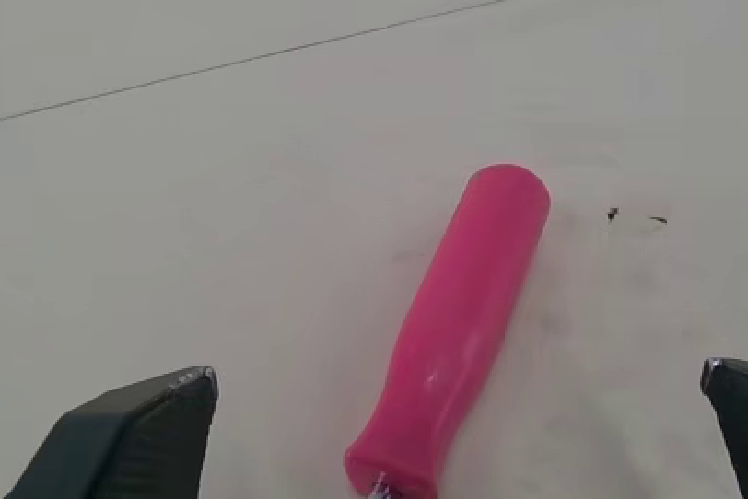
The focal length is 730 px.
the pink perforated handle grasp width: 2.0 cm
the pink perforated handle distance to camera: 14.6 cm
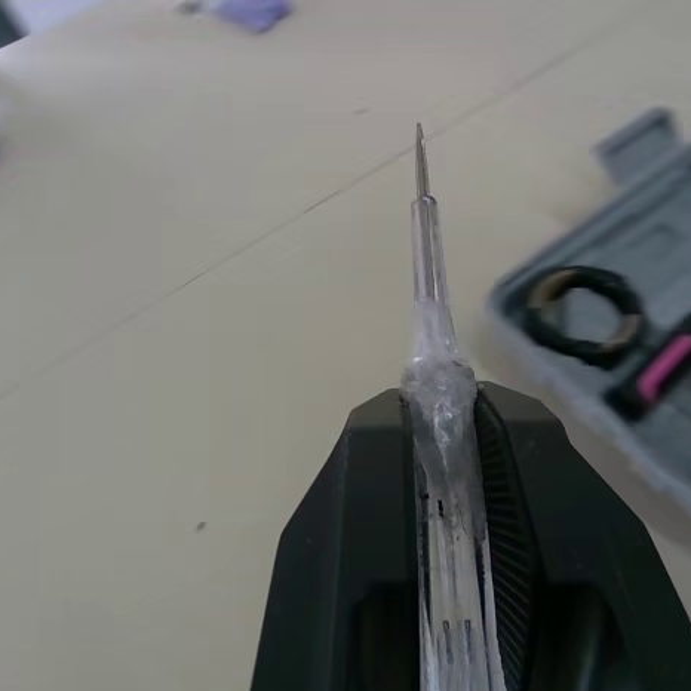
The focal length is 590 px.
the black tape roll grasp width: 4.3 cm
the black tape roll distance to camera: 22.0 cm
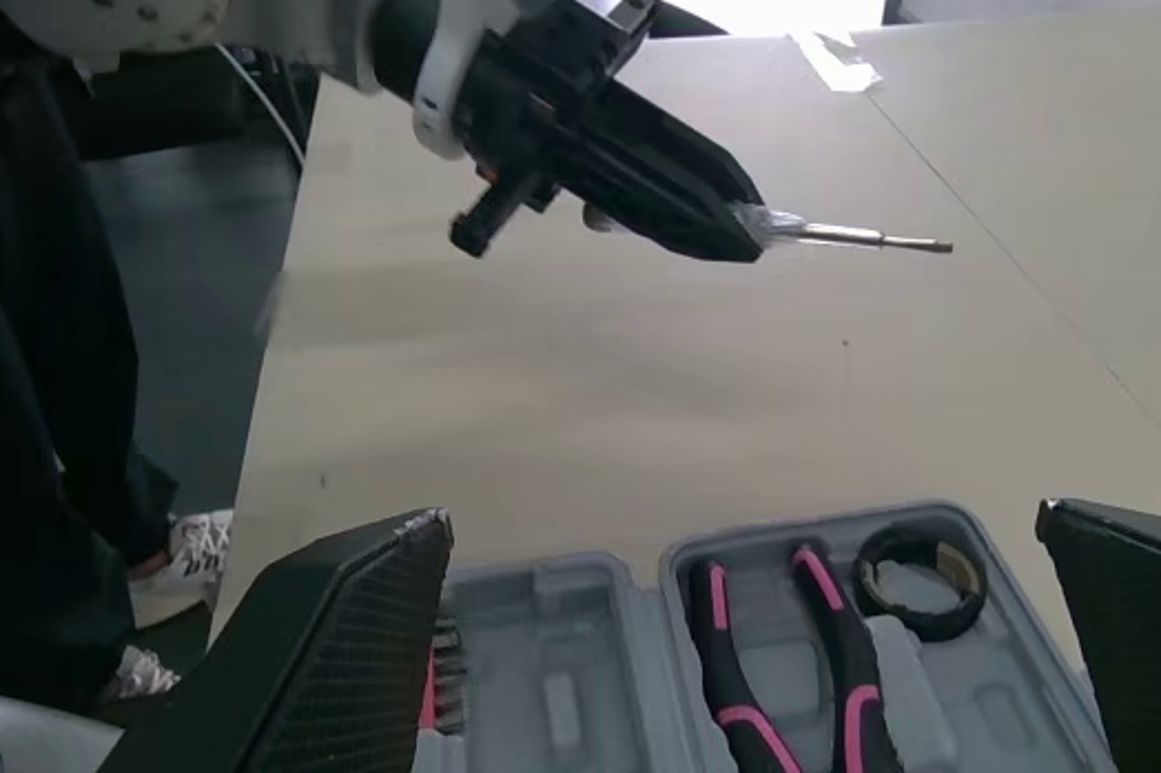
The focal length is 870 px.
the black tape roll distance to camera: 31.2 cm
